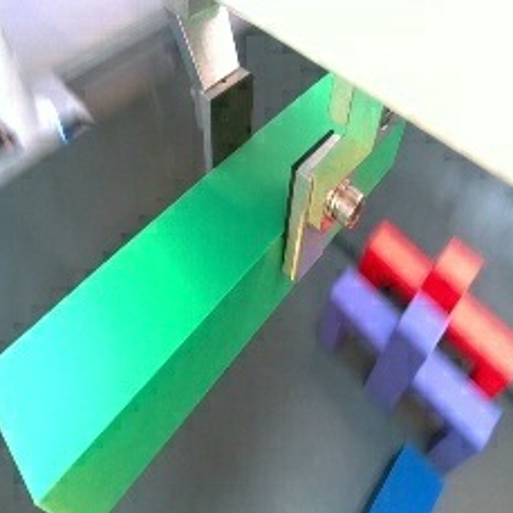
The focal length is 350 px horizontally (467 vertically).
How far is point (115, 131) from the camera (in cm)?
30.8
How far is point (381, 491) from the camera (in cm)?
28.6
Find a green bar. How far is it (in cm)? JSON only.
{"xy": [90, 395], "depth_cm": 11.2}
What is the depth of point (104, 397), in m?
0.112
